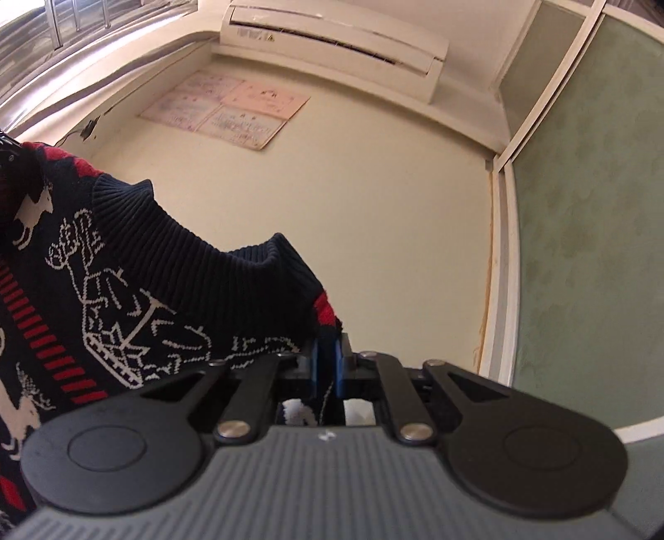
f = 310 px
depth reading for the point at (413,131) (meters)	1.019
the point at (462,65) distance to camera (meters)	1.272
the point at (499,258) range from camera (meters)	0.734
